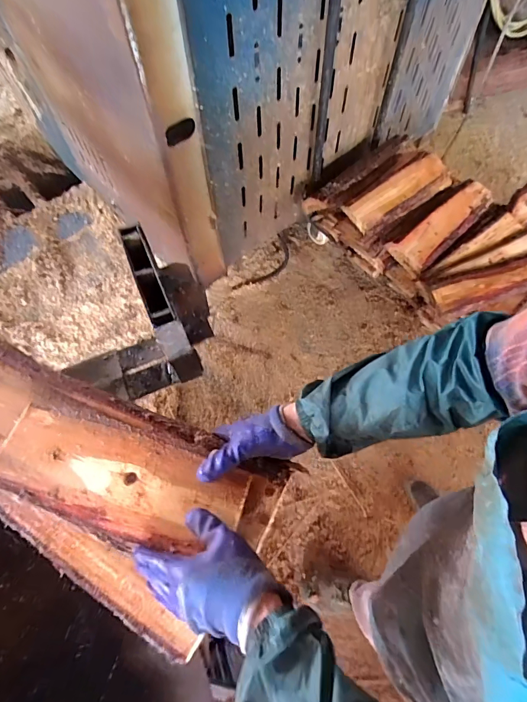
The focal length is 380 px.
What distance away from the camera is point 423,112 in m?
1.725

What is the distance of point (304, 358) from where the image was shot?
147.6 cm

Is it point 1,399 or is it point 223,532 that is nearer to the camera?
point 223,532

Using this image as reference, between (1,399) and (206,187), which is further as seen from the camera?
(206,187)

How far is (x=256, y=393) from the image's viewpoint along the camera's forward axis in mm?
1418

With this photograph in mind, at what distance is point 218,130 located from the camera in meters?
1.048

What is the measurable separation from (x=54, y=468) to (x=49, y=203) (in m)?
1.797

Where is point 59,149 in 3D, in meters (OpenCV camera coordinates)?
(-1.032, -1.032, 1.924)

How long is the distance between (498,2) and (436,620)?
7.471 ft

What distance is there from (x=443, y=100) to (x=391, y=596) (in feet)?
7.432

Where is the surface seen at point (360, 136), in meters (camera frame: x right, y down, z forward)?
(0.393, -0.869, 1.472)

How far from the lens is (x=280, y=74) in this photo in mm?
1041

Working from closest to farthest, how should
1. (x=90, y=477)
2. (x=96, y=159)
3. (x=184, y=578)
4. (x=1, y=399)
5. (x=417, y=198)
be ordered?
(x=184, y=578) < (x=90, y=477) < (x=1, y=399) < (x=417, y=198) < (x=96, y=159)

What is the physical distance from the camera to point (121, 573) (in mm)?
477

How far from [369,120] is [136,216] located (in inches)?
40.46

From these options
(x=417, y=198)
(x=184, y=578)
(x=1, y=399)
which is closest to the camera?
(x=184, y=578)

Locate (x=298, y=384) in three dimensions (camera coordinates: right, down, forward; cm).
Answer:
(13.4, 12.0, 142.8)

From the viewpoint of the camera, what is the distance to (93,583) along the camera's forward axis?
0.474m

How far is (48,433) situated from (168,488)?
17.4cm

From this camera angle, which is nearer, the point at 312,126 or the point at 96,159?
the point at 312,126

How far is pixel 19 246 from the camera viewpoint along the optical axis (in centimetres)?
175.8

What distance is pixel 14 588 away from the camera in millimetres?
535

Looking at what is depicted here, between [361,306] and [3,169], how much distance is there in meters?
1.845
